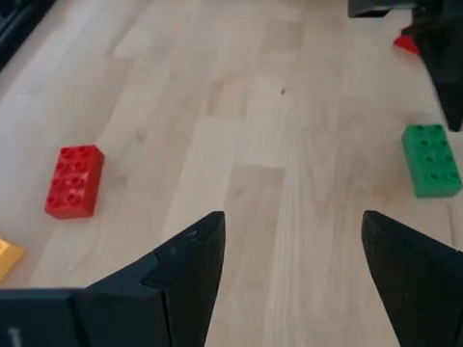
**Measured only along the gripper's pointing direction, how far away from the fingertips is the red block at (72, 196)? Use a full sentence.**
Only counting the approach direction, the red block at (72, 196) is forward of the fingertip plane by 0.144 m.

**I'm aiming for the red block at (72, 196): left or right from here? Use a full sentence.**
For alignment with the red block at (72, 196), the direction of travel is left.

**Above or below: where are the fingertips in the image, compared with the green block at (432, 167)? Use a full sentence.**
In the image, the fingertips are below the green block at (432, 167).

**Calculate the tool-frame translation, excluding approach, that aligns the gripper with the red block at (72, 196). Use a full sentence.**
The gripper should go 0.173 m to the left and 0.050 m down.

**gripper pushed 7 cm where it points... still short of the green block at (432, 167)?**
yep

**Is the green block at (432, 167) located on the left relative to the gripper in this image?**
nope

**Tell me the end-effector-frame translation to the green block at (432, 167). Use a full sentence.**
The gripper should go 0.130 m to the right, 0.026 m down and 0.152 m forward.

